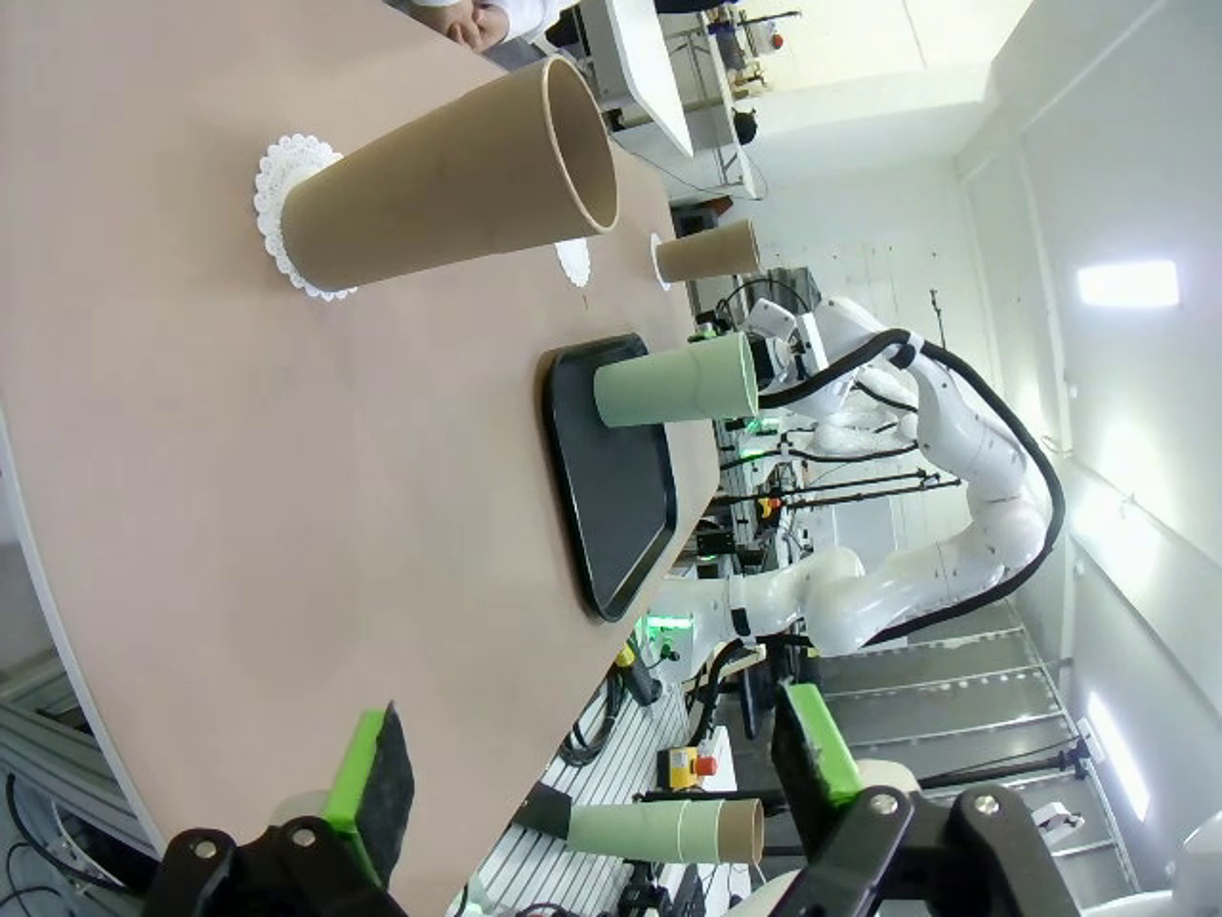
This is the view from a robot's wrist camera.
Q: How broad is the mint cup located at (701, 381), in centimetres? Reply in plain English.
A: About 6.7 centimeters, judging by the image.
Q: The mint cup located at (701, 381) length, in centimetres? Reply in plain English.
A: About 16.3 centimeters, I think.
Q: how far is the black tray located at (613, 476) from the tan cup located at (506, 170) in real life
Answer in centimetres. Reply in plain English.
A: Somewhere around 48.6 centimeters.
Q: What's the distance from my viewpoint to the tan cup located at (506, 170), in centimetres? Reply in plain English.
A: 26.4 centimeters or so.
